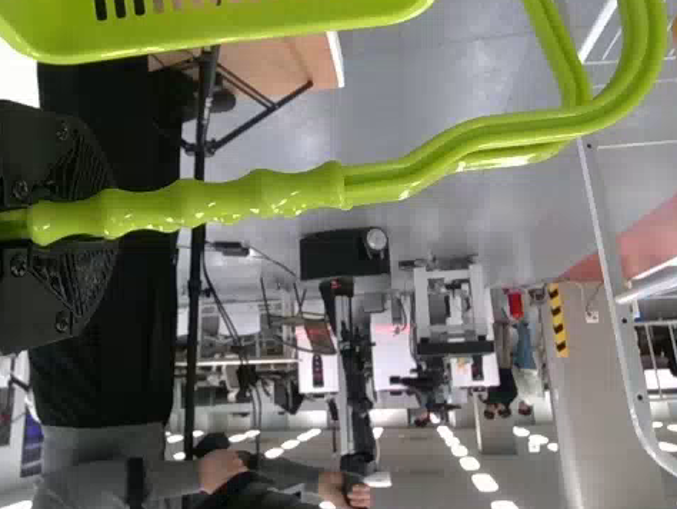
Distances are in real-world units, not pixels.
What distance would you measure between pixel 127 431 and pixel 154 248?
1.272 feet

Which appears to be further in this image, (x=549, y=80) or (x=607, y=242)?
(x=549, y=80)

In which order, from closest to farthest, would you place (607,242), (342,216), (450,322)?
1. (607,242)
2. (342,216)
3. (450,322)

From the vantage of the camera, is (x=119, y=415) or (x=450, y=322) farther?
(x=450, y=322)

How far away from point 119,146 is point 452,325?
3.779 meters

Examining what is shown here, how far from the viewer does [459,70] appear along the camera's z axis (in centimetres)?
180.8

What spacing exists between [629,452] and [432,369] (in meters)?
2.138

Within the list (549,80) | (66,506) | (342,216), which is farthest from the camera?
(342,216)

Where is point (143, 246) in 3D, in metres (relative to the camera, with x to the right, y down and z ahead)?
(-0.427, -0.017, 1.205)

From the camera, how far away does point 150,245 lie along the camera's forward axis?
122.0cm

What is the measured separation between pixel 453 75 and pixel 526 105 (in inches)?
15.43

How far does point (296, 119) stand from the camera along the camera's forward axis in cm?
205.2

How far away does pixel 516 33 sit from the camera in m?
1.629

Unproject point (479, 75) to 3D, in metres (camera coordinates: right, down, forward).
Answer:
(0.462, -0.592, 1.847)

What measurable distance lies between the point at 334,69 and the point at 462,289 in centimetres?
332.3

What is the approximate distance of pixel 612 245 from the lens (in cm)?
59.3

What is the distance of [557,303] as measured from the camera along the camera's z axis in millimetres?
5582

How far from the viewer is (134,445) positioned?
1153mm

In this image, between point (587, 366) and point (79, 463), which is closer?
point (79, 463)

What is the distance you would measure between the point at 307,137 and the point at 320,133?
0.188ft

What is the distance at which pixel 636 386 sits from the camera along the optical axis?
0.567m

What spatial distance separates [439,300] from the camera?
4.632 metres

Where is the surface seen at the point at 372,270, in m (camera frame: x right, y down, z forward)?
(0.194, 0.094, 3.352)
